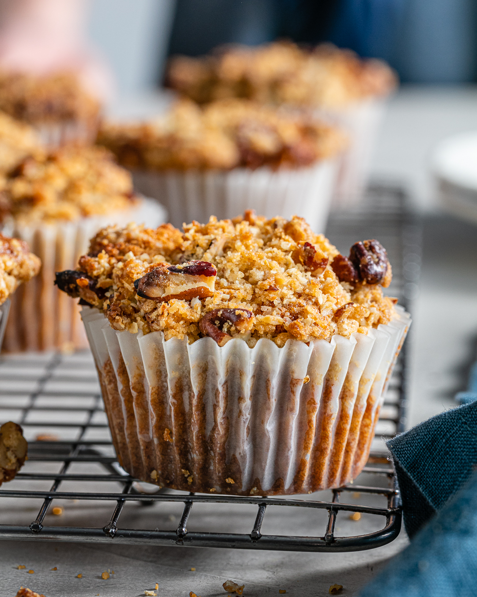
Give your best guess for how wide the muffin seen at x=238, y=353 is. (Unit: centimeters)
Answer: 6.9 centimeters
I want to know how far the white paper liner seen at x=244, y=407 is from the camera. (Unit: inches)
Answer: 8.6 inches
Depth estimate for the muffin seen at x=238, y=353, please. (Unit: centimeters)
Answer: 21.3 centimeters
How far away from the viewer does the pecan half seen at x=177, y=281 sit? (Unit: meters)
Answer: 0.216 meters
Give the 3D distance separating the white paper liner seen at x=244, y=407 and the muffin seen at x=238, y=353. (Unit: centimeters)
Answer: 1.2 centimeters
